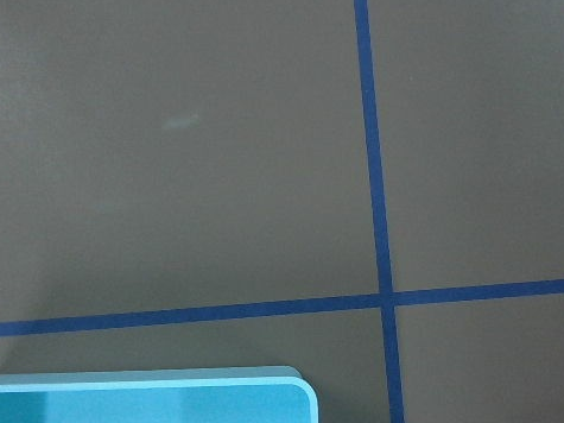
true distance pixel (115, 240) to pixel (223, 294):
89 mm.
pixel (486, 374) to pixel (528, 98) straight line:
211 mm.
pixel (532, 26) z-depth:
419 mm.
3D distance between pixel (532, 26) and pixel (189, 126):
274 mm.
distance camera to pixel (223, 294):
406 mm.
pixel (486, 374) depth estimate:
391 mm.
